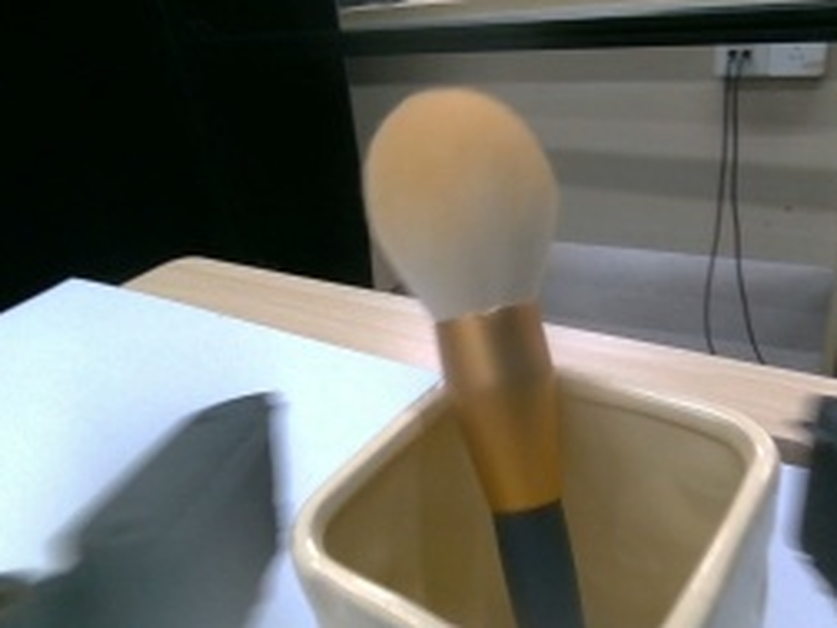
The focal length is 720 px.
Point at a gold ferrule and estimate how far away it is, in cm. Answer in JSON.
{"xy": [496, 363], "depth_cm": 16.0}
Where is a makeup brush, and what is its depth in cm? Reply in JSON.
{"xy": [456, 174], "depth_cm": 15.1}
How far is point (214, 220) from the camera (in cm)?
150.7
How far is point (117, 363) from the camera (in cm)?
45.0
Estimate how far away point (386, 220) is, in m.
0.157
